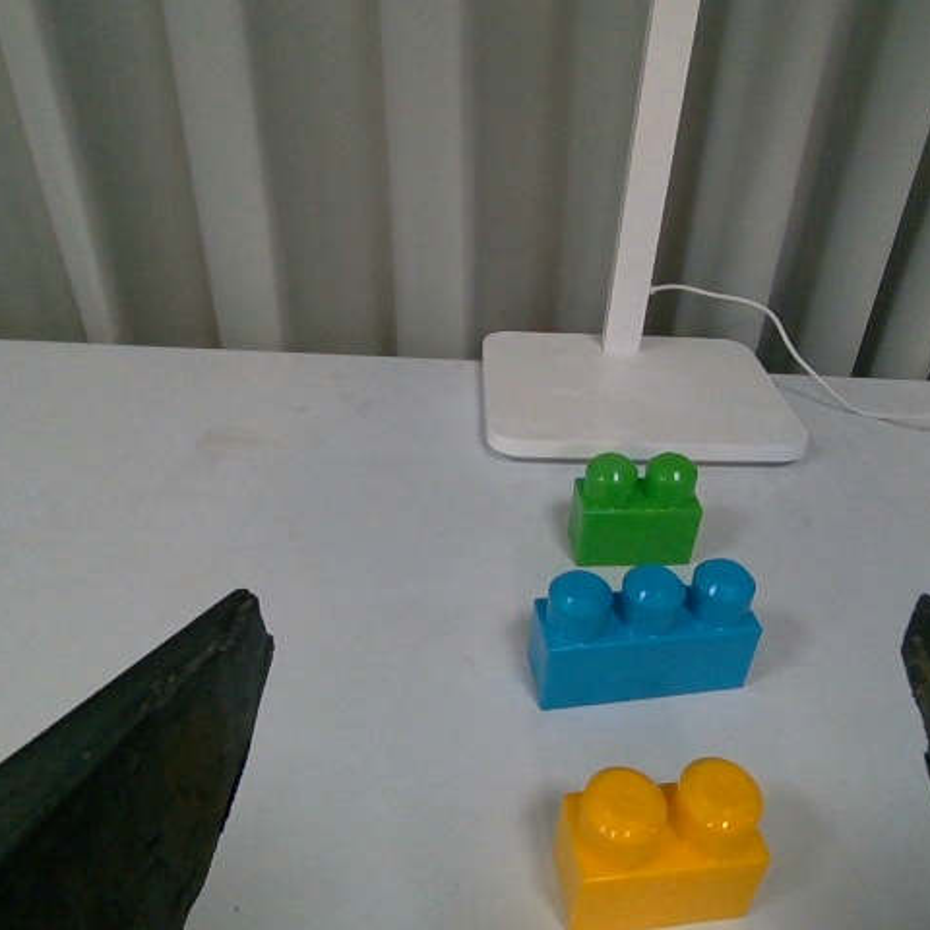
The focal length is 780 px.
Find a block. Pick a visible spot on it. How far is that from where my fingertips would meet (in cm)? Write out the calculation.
Where the fingertips would meet: pixel (583, 616), depth ≈ 10.2 cm
Block: pixel (661, 847), depth ≈ 24.0 cm
Ahead = object depth - fingertip depth = 24.0 - 10.2 = 13.8 cm
Right of the fingertips ≈ 3.9 cm
Down from the fingertips ≈ 9.8 cm
Straight-line distance = sqrt(ahead^2 + right^2 + down^2) = sqrt(13.8^2 + 3.9^2 + 9.8^2) = 17.4 cm
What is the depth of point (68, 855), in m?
0.062
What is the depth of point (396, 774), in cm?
30.8
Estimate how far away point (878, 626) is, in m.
0.393
